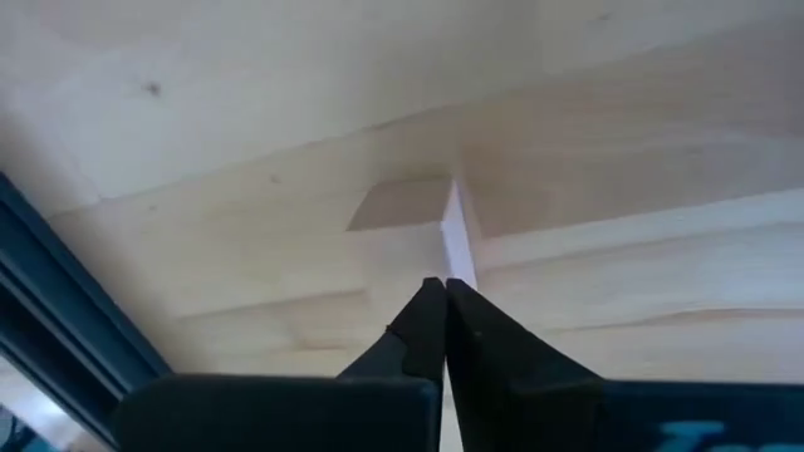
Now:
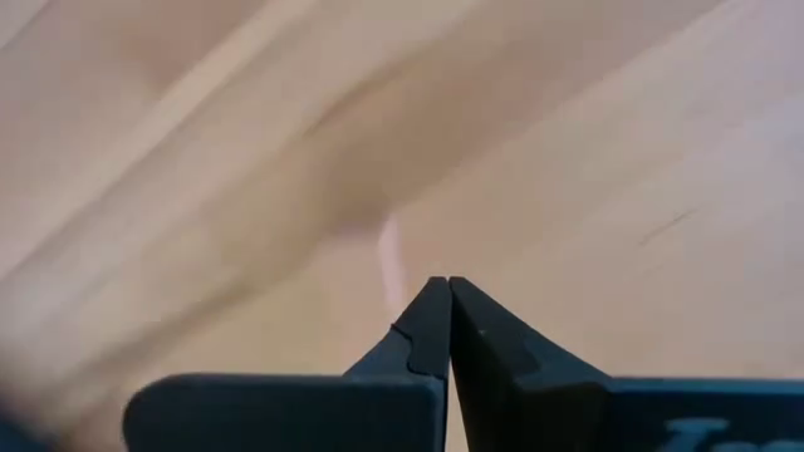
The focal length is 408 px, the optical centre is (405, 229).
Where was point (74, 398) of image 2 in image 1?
hidden
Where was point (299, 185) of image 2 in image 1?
[602, 344]
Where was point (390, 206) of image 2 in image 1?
hidden
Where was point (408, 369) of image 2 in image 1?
on the gripper
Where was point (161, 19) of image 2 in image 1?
[559, 151]
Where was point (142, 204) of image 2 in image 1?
hidden
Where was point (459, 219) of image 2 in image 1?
hidden
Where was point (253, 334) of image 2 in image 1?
hidden
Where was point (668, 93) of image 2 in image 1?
out of view
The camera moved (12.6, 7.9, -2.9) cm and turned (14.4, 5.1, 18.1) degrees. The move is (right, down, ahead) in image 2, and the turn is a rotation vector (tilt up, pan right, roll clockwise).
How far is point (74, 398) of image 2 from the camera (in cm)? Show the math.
Same point in image 1: hidden, so can't triangulate
Depth by eye: about 22.2 cm
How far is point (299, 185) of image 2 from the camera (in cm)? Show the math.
Same point in image 1: (602, 344)
Lens distortion: small
Corrected for the turn = (602, 344) rotated by (-14.4, -5.1, -18.1) degrees = (617, 388)
Parallax in x = 617 - 299 = 318 px
Pixels from centre = 617 - 405 = 212 px
Depth = (focal length * move right - pixels from centre * move ahead) / parallax = (408 * 12.6 - 212 * (-2.9)) / 318 = (5140.8 - (-614.8)) / 318 = 5755.6 / 318 = 18.1 cm
